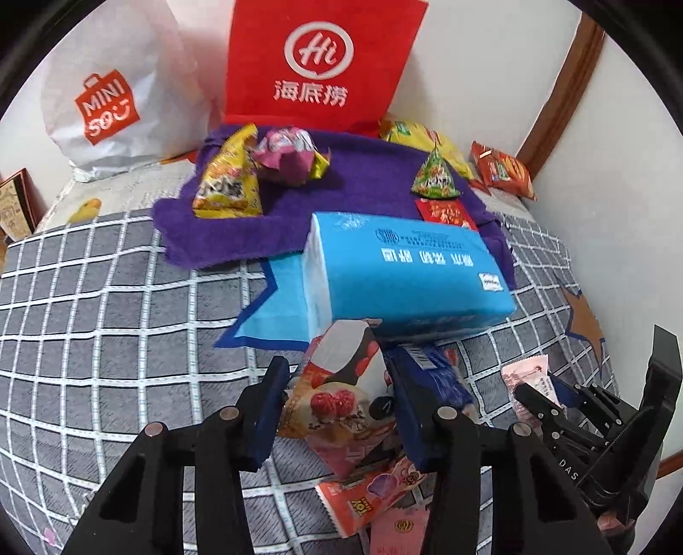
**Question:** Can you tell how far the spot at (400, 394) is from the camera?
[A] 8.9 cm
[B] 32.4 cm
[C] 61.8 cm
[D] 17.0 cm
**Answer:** [A] 8.9 cm

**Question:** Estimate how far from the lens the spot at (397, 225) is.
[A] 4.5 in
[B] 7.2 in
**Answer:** [B] 7.2 in

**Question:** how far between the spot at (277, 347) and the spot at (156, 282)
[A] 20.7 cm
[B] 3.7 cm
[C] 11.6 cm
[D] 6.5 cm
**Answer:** [C] 11.6 cm

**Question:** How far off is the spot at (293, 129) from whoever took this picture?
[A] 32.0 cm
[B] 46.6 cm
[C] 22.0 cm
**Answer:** [C] 22.0 cm

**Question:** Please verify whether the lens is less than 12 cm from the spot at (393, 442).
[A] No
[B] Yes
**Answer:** [A] No

